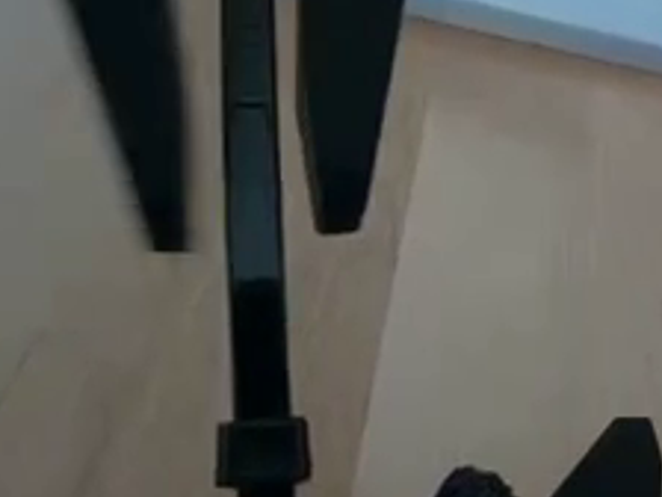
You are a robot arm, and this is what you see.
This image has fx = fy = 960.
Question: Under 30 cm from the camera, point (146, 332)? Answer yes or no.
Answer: yes

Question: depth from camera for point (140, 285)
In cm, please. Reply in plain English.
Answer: Relative to the camera, point (140, 285) sits at a depth of 21.5 cm.

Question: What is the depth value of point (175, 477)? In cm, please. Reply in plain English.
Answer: From where the picture was taken, point (175, 477) is about 18.4 cm away.

